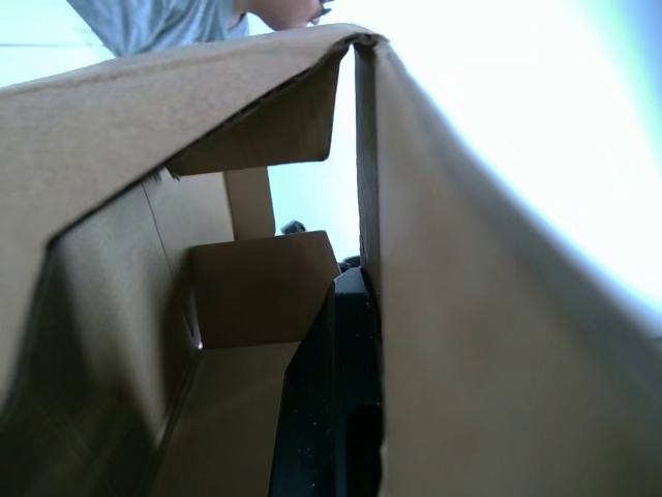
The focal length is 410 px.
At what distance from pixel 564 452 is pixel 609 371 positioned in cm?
1.1

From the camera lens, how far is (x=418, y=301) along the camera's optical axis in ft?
0.212

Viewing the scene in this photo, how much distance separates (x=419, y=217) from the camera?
67 millimetres

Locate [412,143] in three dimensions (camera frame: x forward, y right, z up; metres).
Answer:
(0.069, 0.014, 0.018)

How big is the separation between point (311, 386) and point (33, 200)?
0.189ft

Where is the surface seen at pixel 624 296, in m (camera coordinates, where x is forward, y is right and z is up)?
(0.046, 0.033, -0.006)

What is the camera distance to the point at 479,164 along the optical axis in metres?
0.062

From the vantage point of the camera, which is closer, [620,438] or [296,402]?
[620,438]

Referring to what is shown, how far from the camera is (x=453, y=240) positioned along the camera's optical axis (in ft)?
0.201

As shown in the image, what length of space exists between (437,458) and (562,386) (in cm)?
2.0

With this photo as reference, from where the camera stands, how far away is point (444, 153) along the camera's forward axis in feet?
0.210

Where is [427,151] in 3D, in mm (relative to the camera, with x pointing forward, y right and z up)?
(66, 15, 15)

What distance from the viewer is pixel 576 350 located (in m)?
0.048

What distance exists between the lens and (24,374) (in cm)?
7.6

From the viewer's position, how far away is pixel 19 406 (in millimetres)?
84

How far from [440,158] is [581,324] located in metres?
0.031

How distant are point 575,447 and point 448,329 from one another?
0.020 m

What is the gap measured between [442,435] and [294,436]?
2.2cm

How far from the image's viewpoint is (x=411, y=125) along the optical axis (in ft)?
0.227
